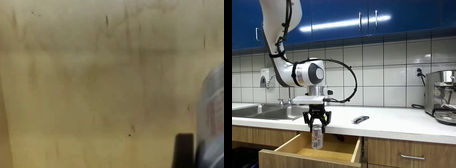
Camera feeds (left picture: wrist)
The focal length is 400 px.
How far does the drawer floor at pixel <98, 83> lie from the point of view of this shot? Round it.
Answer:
Around 32 centimeters
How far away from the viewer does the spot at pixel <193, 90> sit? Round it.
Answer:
Around 31 centimeters
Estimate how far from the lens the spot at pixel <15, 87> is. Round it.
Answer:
Around 34 centimeters
